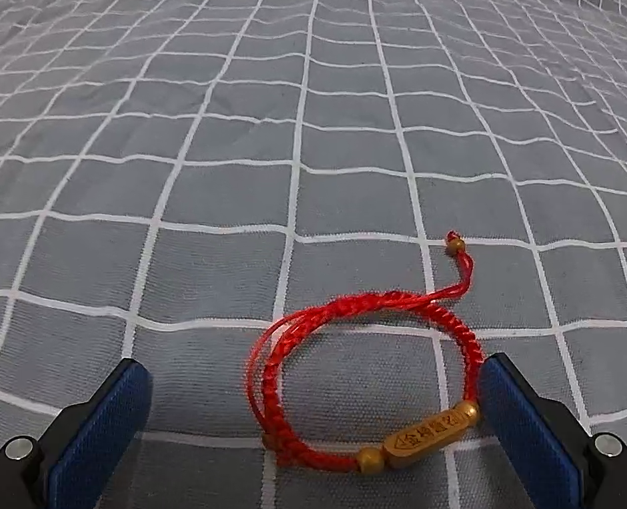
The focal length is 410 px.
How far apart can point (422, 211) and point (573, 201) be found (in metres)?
0.083

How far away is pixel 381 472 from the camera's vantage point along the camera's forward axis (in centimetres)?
9.4

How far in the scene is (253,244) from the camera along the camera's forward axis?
13.9 cm

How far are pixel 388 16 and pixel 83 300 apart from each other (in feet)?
1.024

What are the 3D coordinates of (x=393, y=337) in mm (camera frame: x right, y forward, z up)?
(24, 118, -24)

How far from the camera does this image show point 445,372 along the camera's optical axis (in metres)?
0.112

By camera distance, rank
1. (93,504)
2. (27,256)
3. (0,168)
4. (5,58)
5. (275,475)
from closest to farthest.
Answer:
(93,504), (275,475), (27,256), (0,168), (5,58)

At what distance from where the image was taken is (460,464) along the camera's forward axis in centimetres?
9.6

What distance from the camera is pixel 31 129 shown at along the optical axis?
177mm

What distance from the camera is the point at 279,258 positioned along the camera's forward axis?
136 mm

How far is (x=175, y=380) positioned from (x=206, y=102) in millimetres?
145

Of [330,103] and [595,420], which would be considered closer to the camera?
[595,420]

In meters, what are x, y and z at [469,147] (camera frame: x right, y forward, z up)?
(0.076, 0.185, 0.052)

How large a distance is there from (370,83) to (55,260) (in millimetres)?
186

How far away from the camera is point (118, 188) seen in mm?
152

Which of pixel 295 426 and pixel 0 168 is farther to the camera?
pixel 0 168

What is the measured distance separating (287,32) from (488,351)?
0.807ft

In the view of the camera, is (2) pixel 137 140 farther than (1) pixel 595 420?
Yes

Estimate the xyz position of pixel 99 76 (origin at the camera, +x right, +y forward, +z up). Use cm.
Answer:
(-13.4, 21.4, 11.1)

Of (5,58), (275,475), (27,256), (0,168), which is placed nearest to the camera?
(275,475)

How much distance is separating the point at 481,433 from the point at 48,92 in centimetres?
27.9

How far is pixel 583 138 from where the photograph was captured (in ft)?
0.684

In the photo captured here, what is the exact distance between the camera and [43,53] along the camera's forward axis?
246mm
